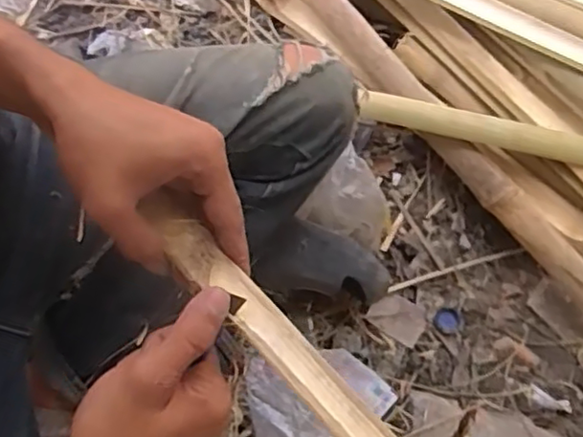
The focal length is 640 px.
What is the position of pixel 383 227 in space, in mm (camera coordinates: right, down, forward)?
(113, 8, 815)

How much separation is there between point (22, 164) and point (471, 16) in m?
0.542

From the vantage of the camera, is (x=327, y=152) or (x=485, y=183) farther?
(x=485, y=183)

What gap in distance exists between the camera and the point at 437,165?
832 mm

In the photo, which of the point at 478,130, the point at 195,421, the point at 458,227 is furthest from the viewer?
the point at 458,227

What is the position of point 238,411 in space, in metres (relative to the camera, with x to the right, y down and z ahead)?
(-0.060, 0.211, 0.727)

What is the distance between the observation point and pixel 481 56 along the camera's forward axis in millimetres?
781

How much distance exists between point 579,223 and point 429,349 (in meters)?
0.229

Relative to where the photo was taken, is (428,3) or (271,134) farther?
(428,3)

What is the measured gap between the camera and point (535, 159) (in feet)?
2.543

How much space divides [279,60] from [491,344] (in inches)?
17.52

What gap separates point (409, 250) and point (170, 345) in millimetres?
509

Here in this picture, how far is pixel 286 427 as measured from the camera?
2.357ft

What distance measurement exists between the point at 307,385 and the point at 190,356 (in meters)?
0.070

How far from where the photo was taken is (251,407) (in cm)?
72.7

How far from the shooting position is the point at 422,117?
0.758 m

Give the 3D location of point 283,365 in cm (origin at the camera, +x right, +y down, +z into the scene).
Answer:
(-0.5, 8.3, 37.6)

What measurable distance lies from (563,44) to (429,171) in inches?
8.42

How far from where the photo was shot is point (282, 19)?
2.675ft

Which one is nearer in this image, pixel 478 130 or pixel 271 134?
pixel 271 134

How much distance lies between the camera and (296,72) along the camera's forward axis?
58.0cm

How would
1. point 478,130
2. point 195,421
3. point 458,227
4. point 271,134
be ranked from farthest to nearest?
point 458,227
point 478,130
point 271,134
point 195,421

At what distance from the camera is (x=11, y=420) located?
0.498 metres
